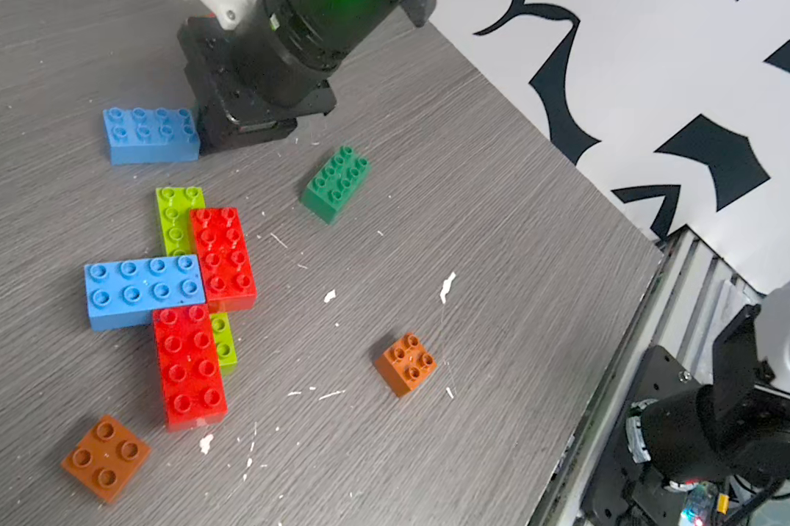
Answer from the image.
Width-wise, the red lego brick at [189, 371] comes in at 32 millimetres.
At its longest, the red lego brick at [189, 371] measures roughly 66 millimetres.
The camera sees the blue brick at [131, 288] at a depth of 283 millimetres.
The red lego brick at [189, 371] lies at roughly 275 millimetres from the camera.
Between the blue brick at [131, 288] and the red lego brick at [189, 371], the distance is 57 millimetres.
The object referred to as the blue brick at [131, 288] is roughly 64 millimetres long.
